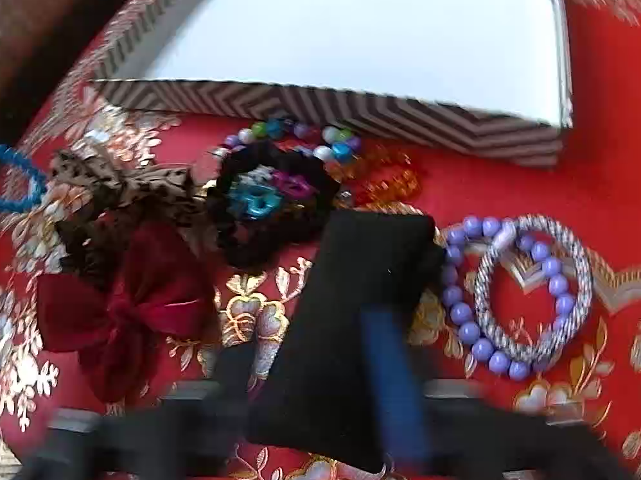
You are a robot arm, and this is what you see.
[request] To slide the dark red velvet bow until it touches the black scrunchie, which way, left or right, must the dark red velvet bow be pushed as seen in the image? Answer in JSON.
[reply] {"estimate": "right"}
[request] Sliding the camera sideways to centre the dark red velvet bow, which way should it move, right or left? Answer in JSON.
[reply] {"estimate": "left"}
